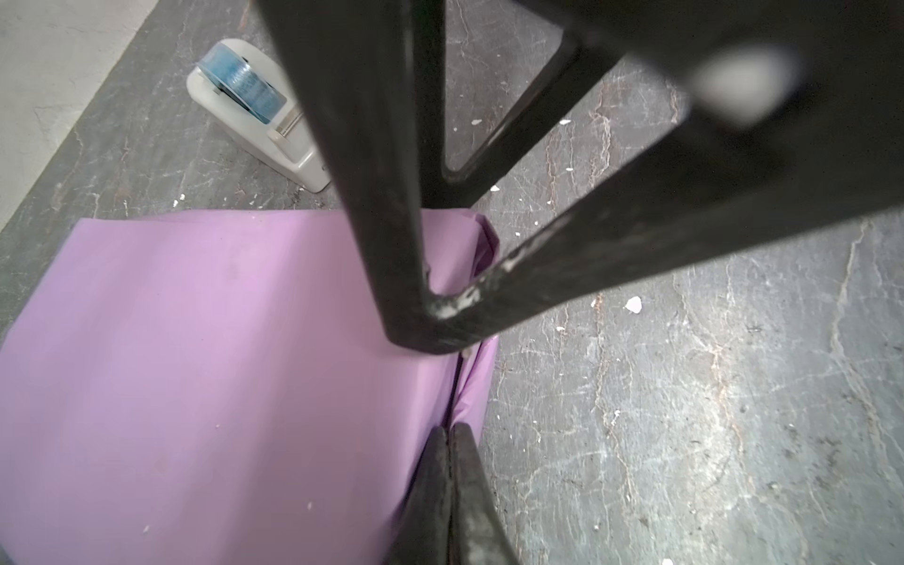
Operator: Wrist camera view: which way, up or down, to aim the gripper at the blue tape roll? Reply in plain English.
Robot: The answer is up.
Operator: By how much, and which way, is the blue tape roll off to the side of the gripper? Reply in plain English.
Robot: 13.9 cm left, approximately.
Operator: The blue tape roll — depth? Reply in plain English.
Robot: Depth: 19.7 cm.
